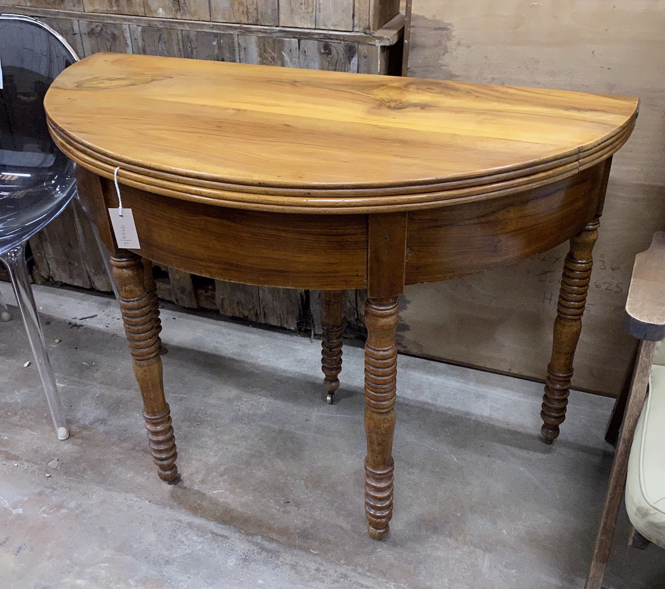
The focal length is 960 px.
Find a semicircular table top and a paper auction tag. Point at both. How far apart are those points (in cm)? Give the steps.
Semicircular table top: pixel (324, 133), depth ~ 178.7 cm
Paper auction tag: pixel (124, 228), depth ~ 183.1 cm
Difference across the image ~ 41.7 cm
Depth difference = 183.1 - 178.7 = 4.4 cm
Straight-line distance = sqrt(difference across the image**2 + depth difference**2) = sqrt(41.7**2 + 4.4**2) = 41.9 cm
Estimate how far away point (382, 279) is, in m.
1.737
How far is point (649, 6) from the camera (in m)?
2.051
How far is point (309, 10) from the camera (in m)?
2.322
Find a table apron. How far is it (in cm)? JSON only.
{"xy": [348, 235], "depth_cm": 168.4}
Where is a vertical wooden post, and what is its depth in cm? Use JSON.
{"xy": [381, 365], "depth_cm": 184.9}
